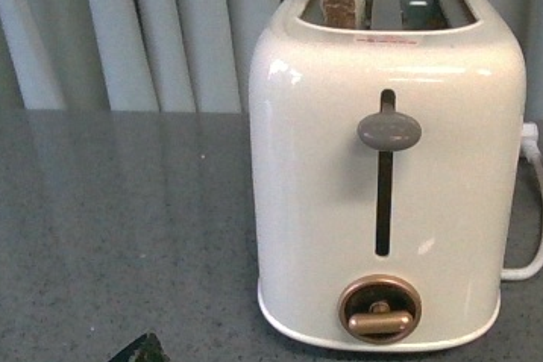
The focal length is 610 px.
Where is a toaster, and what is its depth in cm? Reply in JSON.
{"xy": [386, 123], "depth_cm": 22.5}
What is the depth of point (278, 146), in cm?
25.6
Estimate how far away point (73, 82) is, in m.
0.626
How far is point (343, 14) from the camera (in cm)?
30.1
